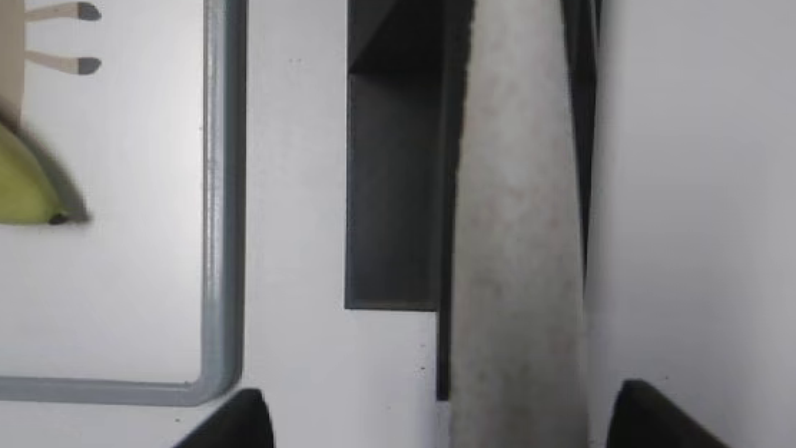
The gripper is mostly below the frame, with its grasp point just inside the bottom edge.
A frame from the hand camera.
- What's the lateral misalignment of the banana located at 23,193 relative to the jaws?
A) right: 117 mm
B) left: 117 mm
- B
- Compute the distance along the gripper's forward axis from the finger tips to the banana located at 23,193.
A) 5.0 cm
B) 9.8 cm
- B
